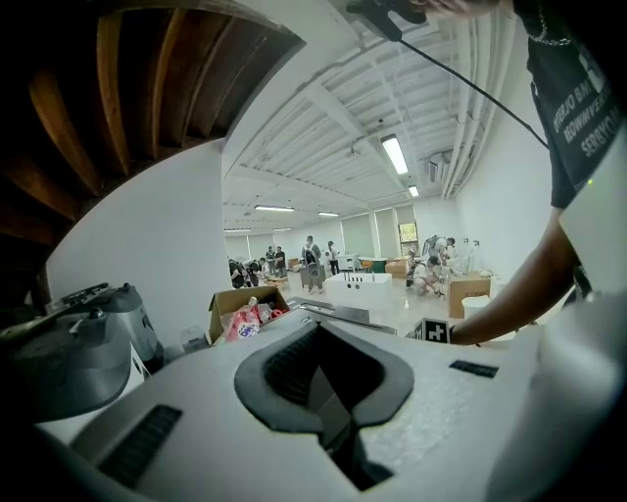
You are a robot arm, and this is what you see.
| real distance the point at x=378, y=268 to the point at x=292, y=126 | 4.88 m |
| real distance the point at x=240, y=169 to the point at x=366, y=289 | 3.29 m |
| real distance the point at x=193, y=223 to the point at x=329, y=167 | 2.49 m |
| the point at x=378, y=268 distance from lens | 5.05 m |
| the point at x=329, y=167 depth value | 2.67 m |
